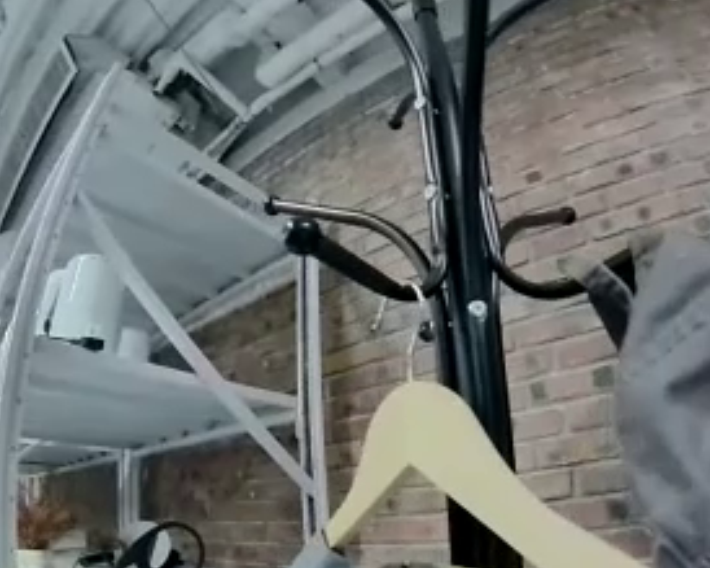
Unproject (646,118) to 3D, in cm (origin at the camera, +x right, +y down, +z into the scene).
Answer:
(62.7, -40.5, 73.8)

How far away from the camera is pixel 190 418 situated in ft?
3.219

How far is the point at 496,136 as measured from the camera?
967 millimetres

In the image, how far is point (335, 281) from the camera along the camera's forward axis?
110.1 centimetres

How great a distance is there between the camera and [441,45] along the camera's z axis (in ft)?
1.264

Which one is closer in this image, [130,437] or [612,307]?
[612,307]

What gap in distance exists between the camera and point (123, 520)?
122.6cm

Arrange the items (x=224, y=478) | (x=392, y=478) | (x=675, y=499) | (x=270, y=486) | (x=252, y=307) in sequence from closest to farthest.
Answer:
(x=675, y=499), (x=392, y=478), (x=270, y=486), (x=224, y=478), (x=252, y=307)

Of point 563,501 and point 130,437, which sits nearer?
point 563,501

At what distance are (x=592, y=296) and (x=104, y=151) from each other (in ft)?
2.912

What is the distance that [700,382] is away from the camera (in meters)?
0.131

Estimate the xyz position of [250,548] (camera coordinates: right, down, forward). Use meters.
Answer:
(-0.322, 0.732, 0.946)

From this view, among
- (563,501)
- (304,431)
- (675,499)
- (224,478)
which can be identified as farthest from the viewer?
(224,478)

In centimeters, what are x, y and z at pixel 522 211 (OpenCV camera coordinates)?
(36.4, -17.2, 83.6)

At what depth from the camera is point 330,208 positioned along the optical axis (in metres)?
0.390

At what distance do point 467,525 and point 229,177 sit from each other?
35.32 inches

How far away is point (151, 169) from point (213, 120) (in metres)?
1.005

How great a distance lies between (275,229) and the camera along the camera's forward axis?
3.461 feet

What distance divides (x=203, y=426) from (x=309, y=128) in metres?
1.121

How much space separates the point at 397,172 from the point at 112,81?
28.53 inches

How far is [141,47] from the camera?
1.491 meters

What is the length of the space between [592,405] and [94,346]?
848 mm
